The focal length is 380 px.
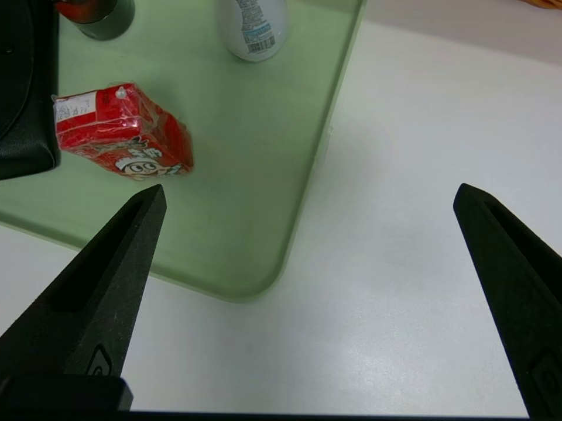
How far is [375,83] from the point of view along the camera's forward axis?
0.279 metres

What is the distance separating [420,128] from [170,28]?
204 mm

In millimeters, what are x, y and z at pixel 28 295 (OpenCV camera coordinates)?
(-193, 65, 286)

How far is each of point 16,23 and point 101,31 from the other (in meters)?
0.057

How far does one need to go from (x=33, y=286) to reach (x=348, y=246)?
9.46 inches

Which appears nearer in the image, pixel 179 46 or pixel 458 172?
pixel 458 172

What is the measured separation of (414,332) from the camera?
0.263 meters

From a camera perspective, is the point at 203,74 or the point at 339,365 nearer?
the point at 339,365

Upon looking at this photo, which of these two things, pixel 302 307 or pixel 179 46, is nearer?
pixel 302 307

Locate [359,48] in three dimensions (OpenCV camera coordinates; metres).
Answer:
(0.058, -0.120, 0.282)

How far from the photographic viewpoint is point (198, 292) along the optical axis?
276mm

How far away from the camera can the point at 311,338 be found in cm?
26.8

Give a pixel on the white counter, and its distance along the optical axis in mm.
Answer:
[424, 205], 270 mm

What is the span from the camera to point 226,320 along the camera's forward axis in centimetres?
27.4

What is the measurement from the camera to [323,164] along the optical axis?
277 millimetres

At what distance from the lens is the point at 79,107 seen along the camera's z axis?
0.196m

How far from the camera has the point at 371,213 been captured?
27.2cm

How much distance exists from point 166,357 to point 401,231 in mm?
193
